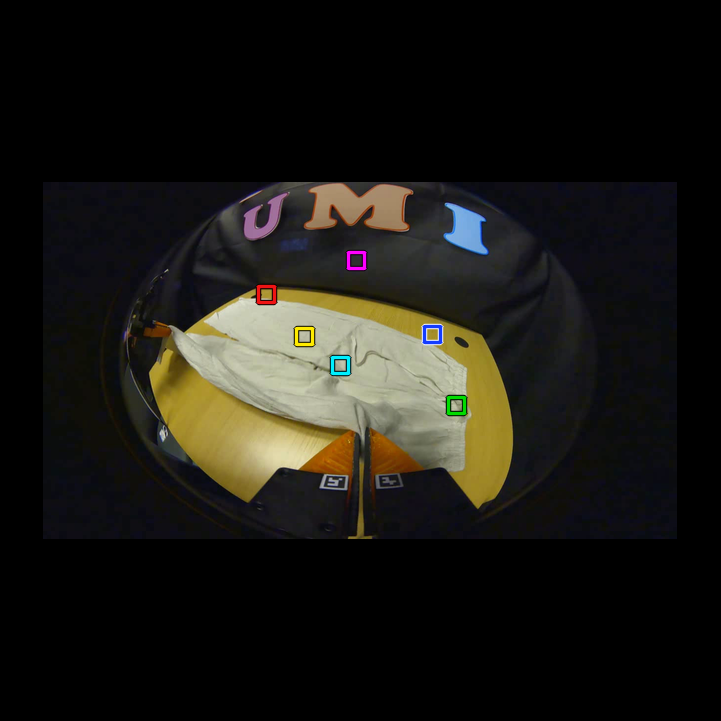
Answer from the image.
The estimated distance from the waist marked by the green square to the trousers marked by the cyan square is 225 millimeters.
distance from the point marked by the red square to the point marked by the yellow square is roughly 398 millimeters
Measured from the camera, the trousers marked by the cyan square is 281 millimeters away.
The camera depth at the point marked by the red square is 504 millimeters.
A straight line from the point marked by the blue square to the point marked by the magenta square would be 350 millimeters long.
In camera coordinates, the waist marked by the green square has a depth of 236 millimeters.
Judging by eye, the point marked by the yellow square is 331 millimeters from the camera.
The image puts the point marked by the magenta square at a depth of 396 millimeters.
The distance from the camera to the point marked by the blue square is 419 millimeters.
